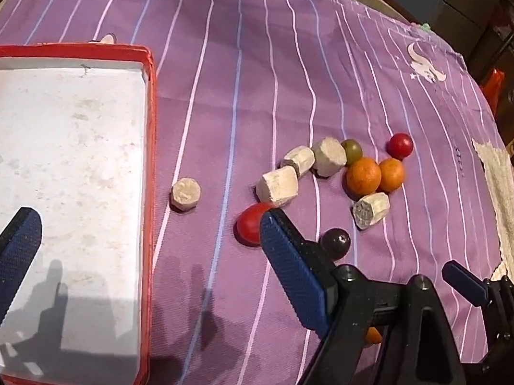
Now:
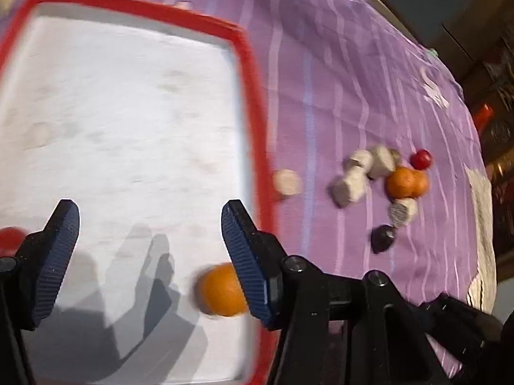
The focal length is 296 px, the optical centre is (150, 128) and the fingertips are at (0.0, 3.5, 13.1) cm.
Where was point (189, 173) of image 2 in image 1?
[86, 189]
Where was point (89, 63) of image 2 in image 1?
[17, 104]
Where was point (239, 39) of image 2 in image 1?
[148, 60]
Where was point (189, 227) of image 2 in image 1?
[80, 236]
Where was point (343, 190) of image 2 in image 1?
[266, 193]
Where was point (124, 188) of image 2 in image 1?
[30, 204]
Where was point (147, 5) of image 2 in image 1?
[66, 46]
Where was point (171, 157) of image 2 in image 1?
[72, 176]
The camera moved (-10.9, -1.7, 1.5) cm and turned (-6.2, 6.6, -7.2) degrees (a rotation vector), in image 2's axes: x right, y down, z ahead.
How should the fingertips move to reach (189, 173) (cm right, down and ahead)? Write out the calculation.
Same point in image 1: (86, 189)
Lens distortion: small
With the camera's turn undone = (86, 189) rotated by (6.2, -6.6, 7.2) degrees = (45, 147)
Disparity in x = 45 − 189 = -144 px
Pixels from centre = 45 − 150 = -105 px
Depth = (focal length × move right − pixels from centre × move ahead) ÷ disparity = (296 × (-10.9) − (-105) × 1.5) ÷ (-144) = (-3226.4 − (-157.5)) ÷ (-144) = -3068.9 ÷ (-144) = 21.3 cm
Right of the camera = (x − centre x) × depth ÷ focal length = (189 − 150) × 21.3 ÷ 296 = 2.8 cm
Down from the camera = (y − centre y) × depth ÷ focal length = (173 − 128) × 21.3 ÷ 296 = 3.2 cm
Offset = (right, down, depth) − fingertips = (2.8, 3.2, 21.3) − (0.0, 3.5, 13.1) = (2.8, -0.3, 8.2) cm
Between the fingers? no
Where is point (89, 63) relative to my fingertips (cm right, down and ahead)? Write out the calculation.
Same point in image 1: (17, 104)
Lens distortion: too large to triangulate
Depth ≈ 24.0 cm
Right of the camera ≈ -5.1 cm
Down from the camera ≈ -5.5 cm
Offset = (right, down, depth) − fingertips = (-5.1, -5.5, 24.0) − (0.0, 3.5, 13.1) = (-5.1, -9.0, 10.9) cm
Between the fingers? no
